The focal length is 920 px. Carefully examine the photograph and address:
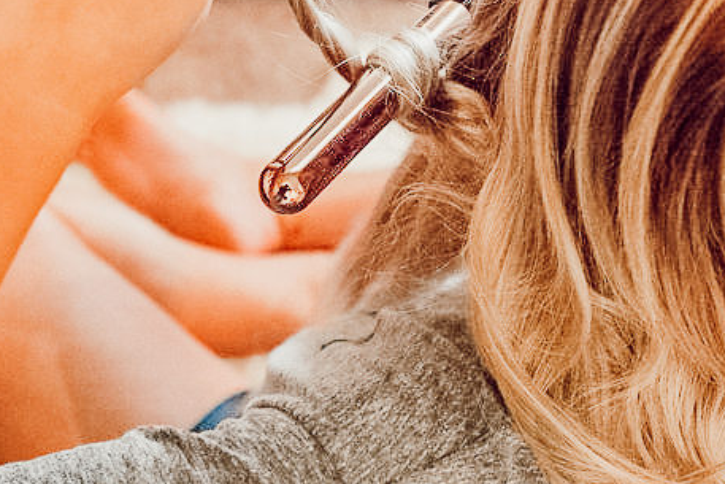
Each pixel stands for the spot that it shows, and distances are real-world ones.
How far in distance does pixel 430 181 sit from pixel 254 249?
1.27 feet

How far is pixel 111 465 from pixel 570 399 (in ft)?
0.72

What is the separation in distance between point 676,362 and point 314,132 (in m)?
0.21

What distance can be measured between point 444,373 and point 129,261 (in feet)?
1.47

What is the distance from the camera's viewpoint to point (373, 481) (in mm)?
410

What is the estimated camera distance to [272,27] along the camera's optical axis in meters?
1.21

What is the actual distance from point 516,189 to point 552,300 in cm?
6

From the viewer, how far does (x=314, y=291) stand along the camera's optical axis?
89 cm

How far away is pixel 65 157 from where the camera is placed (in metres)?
0.43

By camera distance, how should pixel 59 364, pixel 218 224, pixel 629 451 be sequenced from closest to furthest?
pixel 629 451 < pixel 59 364 < pixel 218 224

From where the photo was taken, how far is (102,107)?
0.42 meters

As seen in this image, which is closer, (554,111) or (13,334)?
(554,111)

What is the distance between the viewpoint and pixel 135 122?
0.96m

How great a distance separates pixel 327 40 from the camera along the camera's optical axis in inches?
22.0

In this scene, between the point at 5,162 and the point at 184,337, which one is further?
the point at 184,337

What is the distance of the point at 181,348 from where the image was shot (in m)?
0.75

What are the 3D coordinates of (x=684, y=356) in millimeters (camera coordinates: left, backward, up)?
(-158, -458, -55)

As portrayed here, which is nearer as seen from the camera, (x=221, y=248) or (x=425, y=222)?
(x=425, y=222)

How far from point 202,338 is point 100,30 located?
468mm

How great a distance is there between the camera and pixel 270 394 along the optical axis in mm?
456

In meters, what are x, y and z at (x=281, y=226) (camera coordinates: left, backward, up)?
(0.08, -0.93, 0.02)

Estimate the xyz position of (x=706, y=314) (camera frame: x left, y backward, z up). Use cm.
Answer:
(-17, -45, -3)

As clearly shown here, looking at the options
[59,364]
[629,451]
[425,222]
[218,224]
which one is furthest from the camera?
[218,224]
